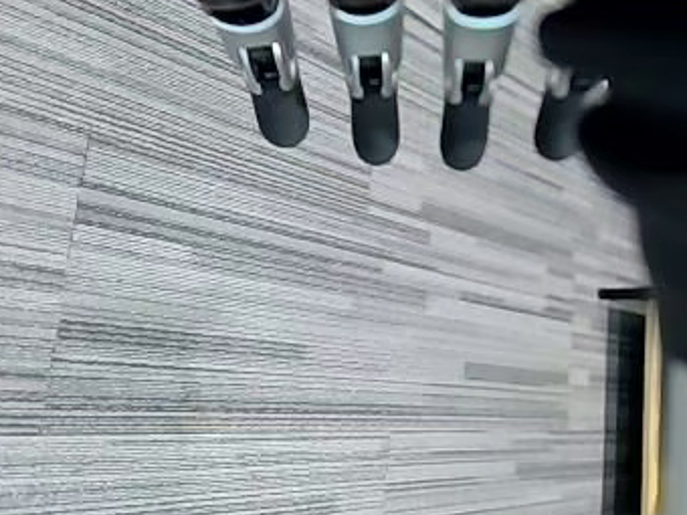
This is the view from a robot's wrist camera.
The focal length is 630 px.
As for the spot at 435,162 and the spot at 199,263, the farther away is the spot at 435,162.
As for the spot at 192,192 and the spot at 459,406, the farther away is the spot at 459,406.
As for the spot at 544,332 and the spot at 629,182, the farther away is the spot at 544,332.
From the viewpoint of this photo, the spot at 140,392 is 71 centimetres away.
Between the spot at 192,192 and the spot at 629,182, the distance is 71 centimetres.
